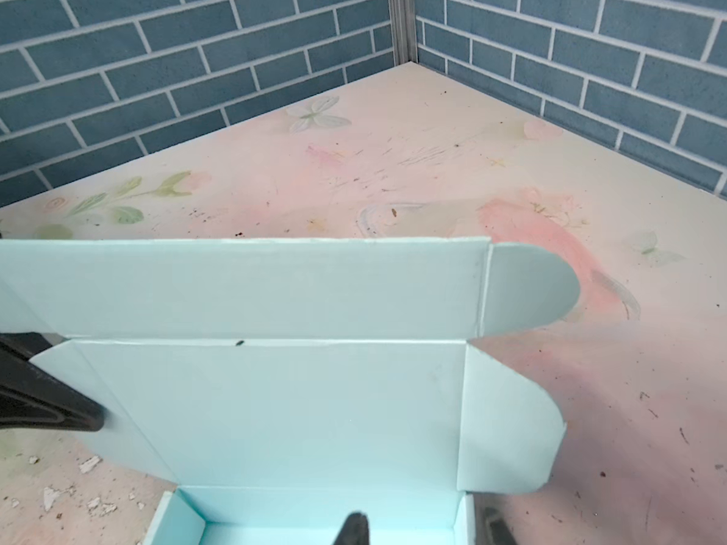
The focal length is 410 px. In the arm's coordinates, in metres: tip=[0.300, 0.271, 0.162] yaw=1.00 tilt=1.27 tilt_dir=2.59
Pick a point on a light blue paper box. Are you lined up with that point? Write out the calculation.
Light blue paper box: at (331, 416)
Where the gripper would land if lowered straight down: below the picture
Offset right in the picture ≈ -0.034 m
Offset up in the picture ≈ 0.053 m
Picture right, in the arm's axes = (cos(yaw), sin(yaw)) = (cos(1.00), sin(1.00)) = (0.540, 0.841)
Picture up, in the arm's axes = (-sin(yaw), cos(yaw)) = (-0.841, 0.540)
Move = offset right × picture right + offset up × picture up = -0.034 × (0.540, 0.841) + 0.053 × (-0.841, 0.540) = (-0.063, 0.000) m
Target = tip + move = (0.300, 0.271) + (-0.063, 0.000) = (0.237, 0.271) m
Distance to move = √((-0.063)² + 0.000²) = 0.063 m
Lined up (within 0.02 m)? 0.063 ≥ 0.02, so no
